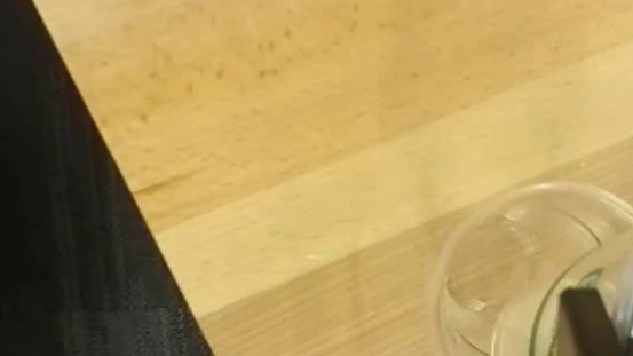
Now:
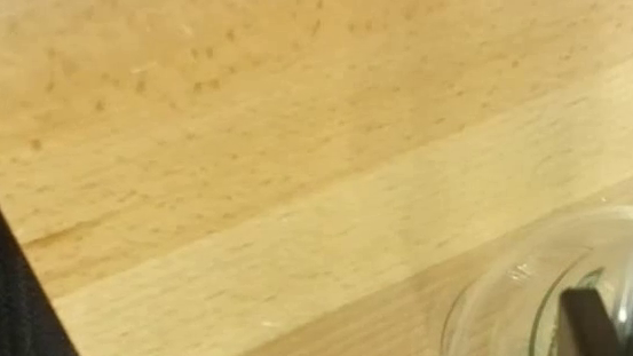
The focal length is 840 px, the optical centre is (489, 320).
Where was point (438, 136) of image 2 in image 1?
[449, 113]
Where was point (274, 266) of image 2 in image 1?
[318, 213]
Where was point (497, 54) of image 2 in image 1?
[498, 46]
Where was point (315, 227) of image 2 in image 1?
[350, 183]
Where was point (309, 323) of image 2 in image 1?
[345, 258]
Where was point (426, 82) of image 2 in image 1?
[440, 69]
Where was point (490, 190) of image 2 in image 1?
[490, 156]
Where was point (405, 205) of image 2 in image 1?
[421, 167]
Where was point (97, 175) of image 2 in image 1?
[187, 141]
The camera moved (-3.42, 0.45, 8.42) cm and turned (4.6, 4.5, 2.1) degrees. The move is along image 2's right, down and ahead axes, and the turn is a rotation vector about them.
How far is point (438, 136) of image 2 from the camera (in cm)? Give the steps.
Match in image 1: (449, 113)
Lens distortion: small
Without the rotation = (449, 113) rotated by (-4.6, -4.5, -2.1) degrees = (377, 185)
Shift in x = 377 − 438 = -61 px
Pixels from centre = 377 − 489 = -112 px
Depth = (focal length × move right − pixels from centre × move ahead) / shift = (840 × (-3.42) − (-112) × 8.42) / (-61) = (-2872.8 − (-943.04)) / (-61) = -1929.76 / (-61) = 31.6 cm
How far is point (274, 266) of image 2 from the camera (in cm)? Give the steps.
Match in image 1: (318, 213)
Lens distortion: small
Without the rotation = (318, 213) rotated by (-4.6, -4.5, -2.1) degrees = (247, 287)
Shift in x = 247 − 274 = -27 px
Pixels from centre = 247 − 489 = -242 px
Depth = (focal length × move right − pixels from centre × move ahead) / shift = (840 × (-3.42) − (-242) × 8.42) / (-27) = (-2872.8 − (-2037.64)) / (-27) = -835.16 / (-27) = 30.9 cm
